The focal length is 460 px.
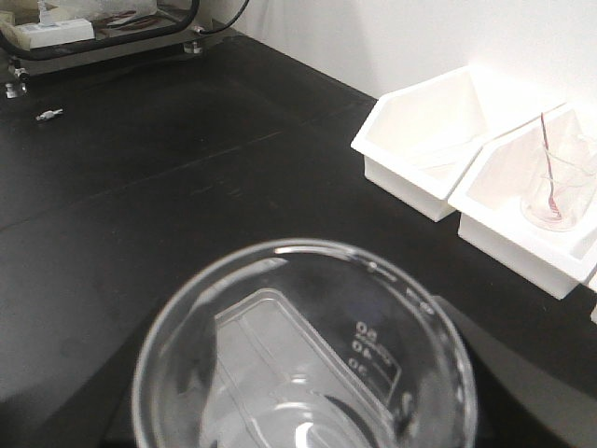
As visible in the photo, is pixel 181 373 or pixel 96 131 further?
pixel 96 131

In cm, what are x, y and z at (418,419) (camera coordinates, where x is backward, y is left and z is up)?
(-9.8, -2.5, -4.4)

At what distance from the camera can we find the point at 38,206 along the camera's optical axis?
0.593 meters

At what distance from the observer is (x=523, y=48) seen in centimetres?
63.2

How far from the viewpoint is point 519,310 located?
46.8 centimetres

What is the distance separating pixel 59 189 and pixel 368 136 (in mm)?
415

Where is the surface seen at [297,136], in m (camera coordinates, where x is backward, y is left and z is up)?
(-0.749, 0.003, 0.118)

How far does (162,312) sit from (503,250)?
478mm

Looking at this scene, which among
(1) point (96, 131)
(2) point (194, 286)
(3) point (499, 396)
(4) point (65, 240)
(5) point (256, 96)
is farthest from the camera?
(5) point (256, 96)

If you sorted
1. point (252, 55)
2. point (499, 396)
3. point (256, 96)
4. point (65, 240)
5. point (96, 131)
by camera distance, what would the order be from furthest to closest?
1. point (252, 55)
2. point (256, 96)
3. point (96, 131)
4. point (65, 240)
5. point (499, 396)

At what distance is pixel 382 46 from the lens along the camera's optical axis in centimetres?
81.5

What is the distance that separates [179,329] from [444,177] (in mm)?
603

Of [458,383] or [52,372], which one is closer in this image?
[458,383]

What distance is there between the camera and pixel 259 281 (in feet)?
0.364

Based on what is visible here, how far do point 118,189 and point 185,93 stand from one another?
31.2 centimetres

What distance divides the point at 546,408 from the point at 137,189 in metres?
0.612

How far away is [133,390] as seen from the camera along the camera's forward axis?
0.278ft

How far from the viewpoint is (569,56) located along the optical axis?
0.593 meters

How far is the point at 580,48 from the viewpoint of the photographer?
22.79 inches

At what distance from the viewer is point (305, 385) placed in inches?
4.72

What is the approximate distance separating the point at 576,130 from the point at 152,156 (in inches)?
22.74

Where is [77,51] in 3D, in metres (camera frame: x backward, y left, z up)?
(-0.850, 0.401, 0.287)

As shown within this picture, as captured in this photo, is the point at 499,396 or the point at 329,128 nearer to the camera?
the point at 499,396
